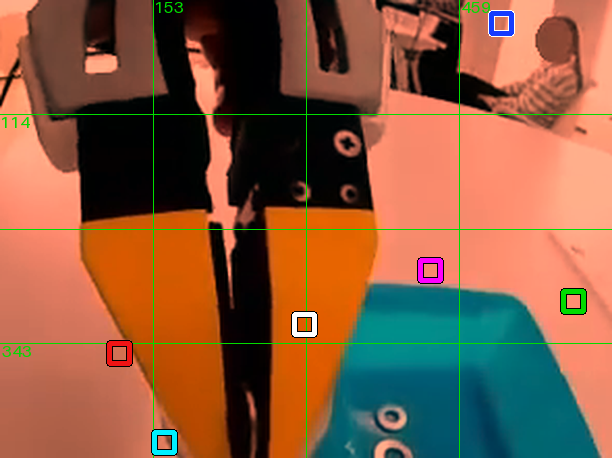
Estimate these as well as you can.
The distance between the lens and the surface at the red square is 203 millimeters.
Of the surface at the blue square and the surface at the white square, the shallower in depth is the surface at the white square.
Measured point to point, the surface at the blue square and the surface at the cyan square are 4521 millimeters apart.
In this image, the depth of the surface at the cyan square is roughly 166 millimeters.
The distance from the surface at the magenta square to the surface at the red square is 221 millimeters.
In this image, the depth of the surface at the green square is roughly 325 millimeters.
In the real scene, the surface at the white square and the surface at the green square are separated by 347 millimeters, point to point.
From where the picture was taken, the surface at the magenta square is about 314 millimeters away.
